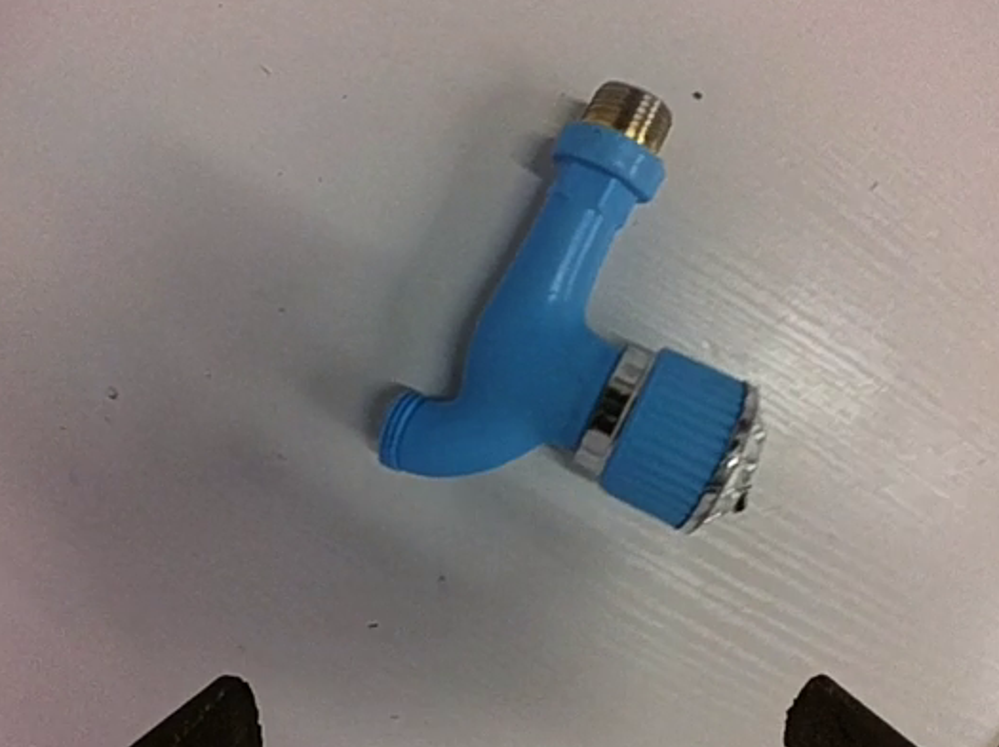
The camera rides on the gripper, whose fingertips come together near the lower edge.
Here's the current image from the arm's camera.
> Estimate how much forward motion is left before the fingertips draw level with the faucet. Reply in plain English.
That'd be 5.9 cm.
> Vertically, in the tool's frame, how far is it from the tool tip's line to the faucet? Reply in plain English.
Around 2.0 cm up, I think.
> need to line the fingers up with the faucet, which way, left or right? Reply in plain English.
Right, I think.
